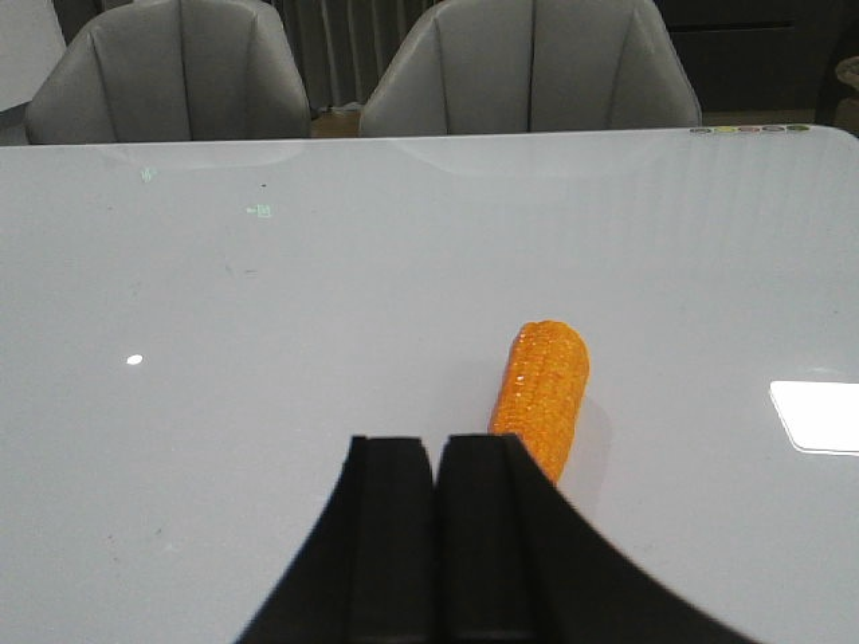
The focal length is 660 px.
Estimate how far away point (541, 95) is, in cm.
99.2
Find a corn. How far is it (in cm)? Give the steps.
Pixel: (544, 388)
Edge pixels: (501, 386), (580, 410)
Apparent size = √((580 - 501)² + (410 - 386)²) = 83 px
Physical size ≈ 4.3 cm
Distance = focal length · physical size / apparent size = 660 · 4.3 / 83 = 34.2 cm
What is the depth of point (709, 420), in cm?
36.7
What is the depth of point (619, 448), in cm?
35.2
